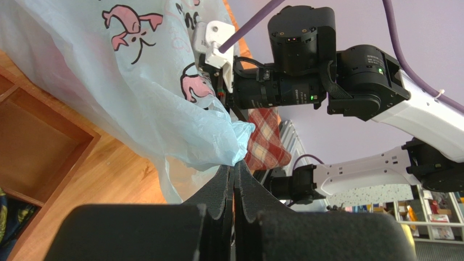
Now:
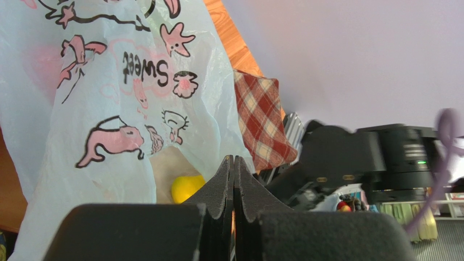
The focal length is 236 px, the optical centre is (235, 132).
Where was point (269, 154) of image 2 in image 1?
[265, 155]
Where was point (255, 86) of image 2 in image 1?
hidden
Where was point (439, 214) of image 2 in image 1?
[418, 236]
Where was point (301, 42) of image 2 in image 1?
hidden
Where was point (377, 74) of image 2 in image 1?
hidden
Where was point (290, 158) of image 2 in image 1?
[284, 162]
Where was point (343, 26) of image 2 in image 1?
[343, 39]
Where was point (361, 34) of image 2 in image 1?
hidden
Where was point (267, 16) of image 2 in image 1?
hidden
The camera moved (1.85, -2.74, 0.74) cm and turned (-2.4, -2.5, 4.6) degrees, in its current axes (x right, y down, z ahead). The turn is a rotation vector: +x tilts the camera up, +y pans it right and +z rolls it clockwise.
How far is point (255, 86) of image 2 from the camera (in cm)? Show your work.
Match in image 1: hidden, so can't triangulate
Estimated depth: about 62.8 cm
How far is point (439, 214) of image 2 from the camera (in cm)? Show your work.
Match in image 1: (418, 236)
Lens distortion: small
Without the rotation = (418, 236) rotated by (2.4, 2.5, -4.6) degrees = (439, 212)
Parallax in y = 212 - 214 = -2 px, too small to triangulate
Estimated depth: about 347.4 cm
